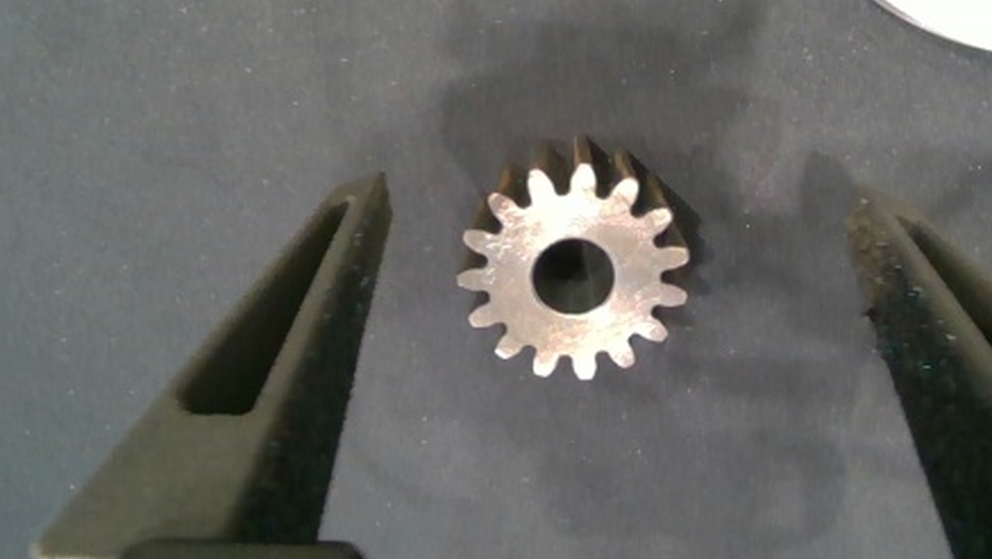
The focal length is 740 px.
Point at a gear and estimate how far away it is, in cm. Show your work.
Position in the image: (579, 246)
Endpoints: (475, 290), (678, 231)
Apparent span = √((678 − 475)² + (290 − 231)²) = 211 px
True span ≈ 4.0 cm
Depth = focal length × true span / apparent span = 740 × 4.0 / 211 = 14.0 cm
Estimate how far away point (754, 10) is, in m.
0.144
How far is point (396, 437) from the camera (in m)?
0.175
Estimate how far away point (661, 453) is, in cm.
17.7
